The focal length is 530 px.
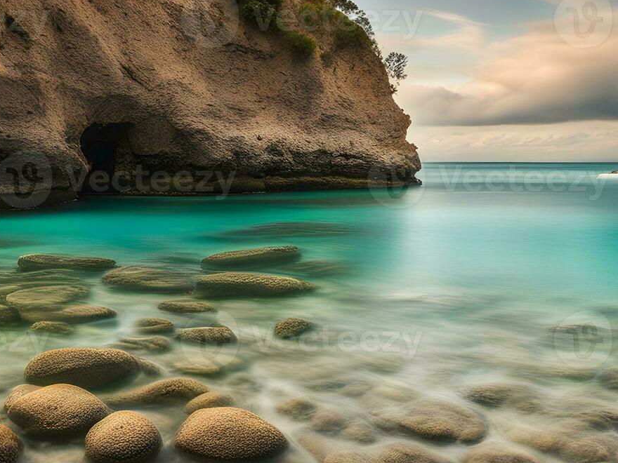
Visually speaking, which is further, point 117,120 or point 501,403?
point 117,120

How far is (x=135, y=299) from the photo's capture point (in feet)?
22.6

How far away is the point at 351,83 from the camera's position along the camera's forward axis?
29.8 meters

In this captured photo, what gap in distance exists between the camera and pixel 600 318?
21.4 feet

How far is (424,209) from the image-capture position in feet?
75.4

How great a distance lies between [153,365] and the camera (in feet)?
14.9

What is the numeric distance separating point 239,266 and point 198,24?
16.0m

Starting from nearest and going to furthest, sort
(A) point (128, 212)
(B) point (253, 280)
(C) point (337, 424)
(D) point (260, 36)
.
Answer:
(C) point (337, 424) → (B) point (253, 280) → (A) point (128, 212) → (D) point (260, 36)

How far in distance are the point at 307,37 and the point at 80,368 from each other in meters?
23.3

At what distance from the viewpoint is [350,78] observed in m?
29.8

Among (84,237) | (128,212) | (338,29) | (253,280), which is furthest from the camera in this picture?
(338,29)

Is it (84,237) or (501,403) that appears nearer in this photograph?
(501,403)

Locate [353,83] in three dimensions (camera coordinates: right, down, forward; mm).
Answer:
(2605, -8503, 29867)

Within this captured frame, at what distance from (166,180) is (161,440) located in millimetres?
21052

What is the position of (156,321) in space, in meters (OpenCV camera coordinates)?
(-1.57, 0.93, 5.73)

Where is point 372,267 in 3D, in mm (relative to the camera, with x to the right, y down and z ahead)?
(1227, 666, 10058)

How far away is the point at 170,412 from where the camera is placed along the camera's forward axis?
3791 mm

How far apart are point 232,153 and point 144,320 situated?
17.6 m

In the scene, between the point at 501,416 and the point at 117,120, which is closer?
the point at 501,416

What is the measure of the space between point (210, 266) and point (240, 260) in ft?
1.67

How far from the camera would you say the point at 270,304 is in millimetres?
6856

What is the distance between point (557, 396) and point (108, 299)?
526 cm

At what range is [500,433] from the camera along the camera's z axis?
3.55 meters
